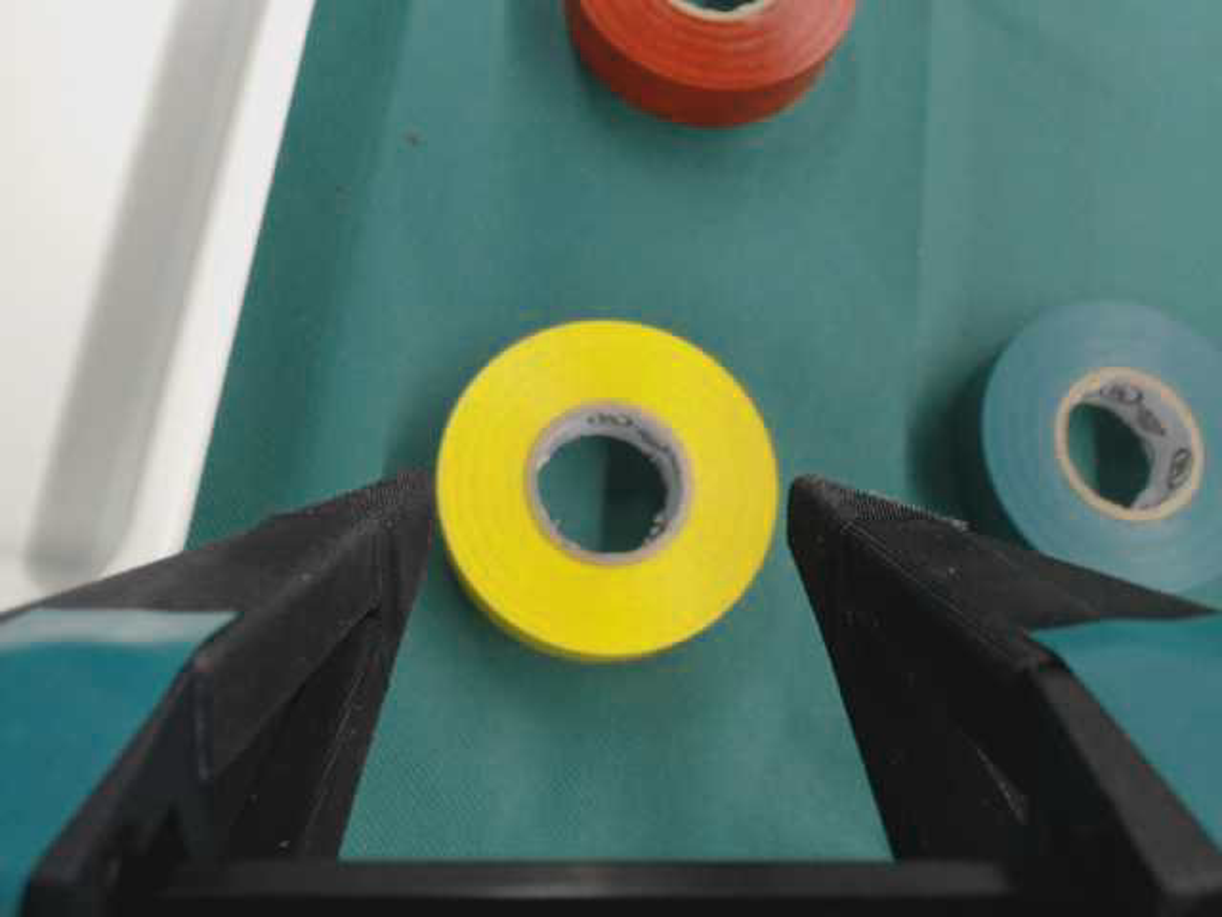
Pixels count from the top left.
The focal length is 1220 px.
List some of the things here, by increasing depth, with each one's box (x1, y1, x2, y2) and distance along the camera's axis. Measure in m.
1. yellow tape roll: [437, 321, 779, 661], 0.268 m
2. blue tape roll: [981, 302, 1222, 592], 0.285 m
3. white plastic tray: [0, 0, 313, 609], 0.287 m
4. red tape roll: [565, 0, 855, 126], 0.291 m

